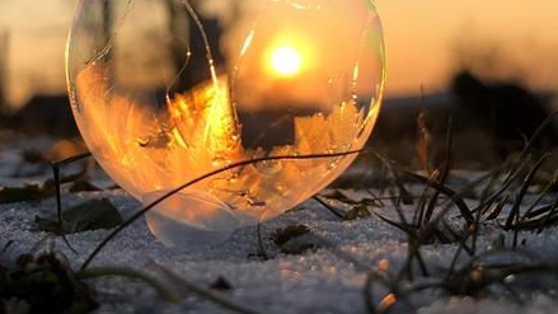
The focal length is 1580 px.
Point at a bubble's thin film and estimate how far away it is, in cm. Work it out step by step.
Position in the image: (228, 79)
Edge pixels: (75, 117), (383, 41)
Size in the image = sqrt((383 - 75)**2 + (117 - 41)**2) = 317 px
Actual size ~ 7.5 cm
Distance = focal length * actual size / size in the image = 1580 * 7.5 / 317 = 37.4 cm
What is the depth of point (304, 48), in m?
0.372
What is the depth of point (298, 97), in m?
0.371
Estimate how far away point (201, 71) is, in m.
0.377
